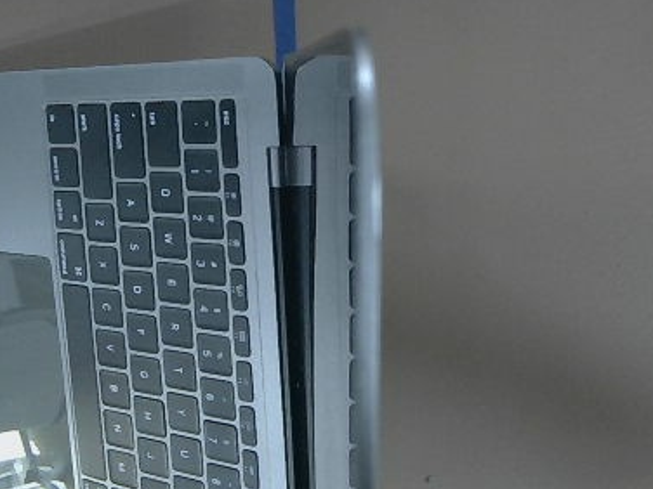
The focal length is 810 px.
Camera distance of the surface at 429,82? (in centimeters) 34.7 cm
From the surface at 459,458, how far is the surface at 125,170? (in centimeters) 20.4 cm
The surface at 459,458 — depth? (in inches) 15.3 in
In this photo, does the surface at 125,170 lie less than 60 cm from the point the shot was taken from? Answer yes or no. yes
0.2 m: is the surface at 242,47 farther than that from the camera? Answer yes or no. yes
